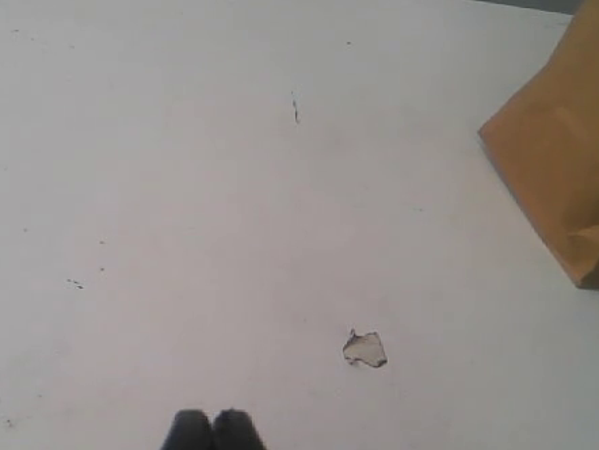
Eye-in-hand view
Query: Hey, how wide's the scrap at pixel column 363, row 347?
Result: ~1.9 centimeters
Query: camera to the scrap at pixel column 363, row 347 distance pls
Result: ~31.6 centimeters
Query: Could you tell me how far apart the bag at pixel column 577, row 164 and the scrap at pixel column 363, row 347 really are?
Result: ~15.6 centimeters
